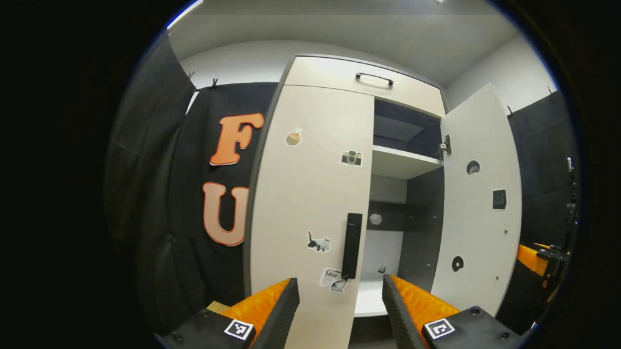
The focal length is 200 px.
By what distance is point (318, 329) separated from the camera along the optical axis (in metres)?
0.350

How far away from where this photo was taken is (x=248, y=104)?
3.804 feet

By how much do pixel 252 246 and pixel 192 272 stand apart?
1049mm

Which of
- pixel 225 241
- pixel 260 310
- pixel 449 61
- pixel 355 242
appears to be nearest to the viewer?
pixel 260 310

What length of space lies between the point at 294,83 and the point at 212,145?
2.696 feet

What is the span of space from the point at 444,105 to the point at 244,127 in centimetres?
101.9

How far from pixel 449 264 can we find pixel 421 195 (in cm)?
30.0

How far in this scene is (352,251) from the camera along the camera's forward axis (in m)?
0.370

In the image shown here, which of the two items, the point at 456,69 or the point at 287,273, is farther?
the point at 456,69

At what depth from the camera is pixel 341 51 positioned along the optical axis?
1.790m

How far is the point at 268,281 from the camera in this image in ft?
1.271

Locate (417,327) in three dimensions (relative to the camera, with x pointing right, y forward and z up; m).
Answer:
(0.050, 0.058, -0.085)

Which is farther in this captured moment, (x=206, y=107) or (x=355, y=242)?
(x=206, y=107)

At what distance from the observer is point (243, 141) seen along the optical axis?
109.1 cm

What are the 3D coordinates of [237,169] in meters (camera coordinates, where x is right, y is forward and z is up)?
(-0.413, 1.064, 0.038)

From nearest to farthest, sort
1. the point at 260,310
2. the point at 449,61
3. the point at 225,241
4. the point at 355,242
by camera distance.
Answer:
the point at 260,310 < the point at 355,242 < the point at 225,241 < the point at 449,61

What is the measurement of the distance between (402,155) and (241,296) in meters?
1.235

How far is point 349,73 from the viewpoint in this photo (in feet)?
1.675

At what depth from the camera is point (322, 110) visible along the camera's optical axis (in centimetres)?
47.7

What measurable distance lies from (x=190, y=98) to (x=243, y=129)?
29.02 inches

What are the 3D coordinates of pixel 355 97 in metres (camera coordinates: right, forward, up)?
(0.113, 0.486, 0.235)

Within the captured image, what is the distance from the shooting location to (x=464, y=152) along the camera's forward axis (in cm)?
39.4

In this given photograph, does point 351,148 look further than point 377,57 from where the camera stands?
No
